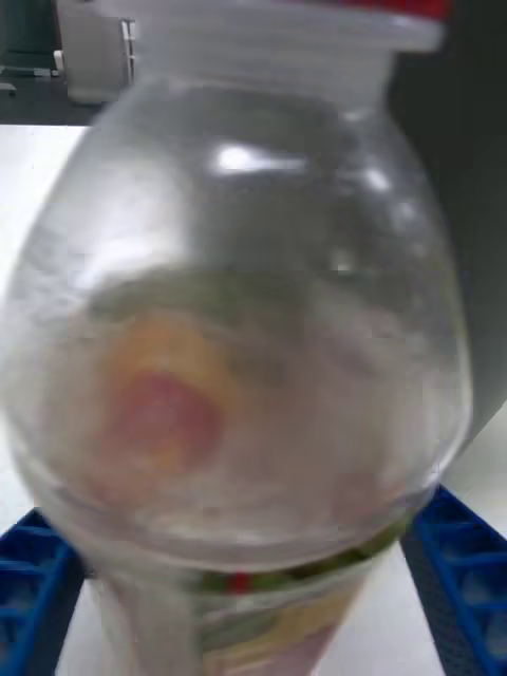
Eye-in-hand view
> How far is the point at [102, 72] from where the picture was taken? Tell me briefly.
Roughly 272.4cm.
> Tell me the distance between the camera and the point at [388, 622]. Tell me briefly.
Around 16.6cm.
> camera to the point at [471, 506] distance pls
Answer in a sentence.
It's 20.9cm away.
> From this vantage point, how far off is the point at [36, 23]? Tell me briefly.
288.7cm from the camera.
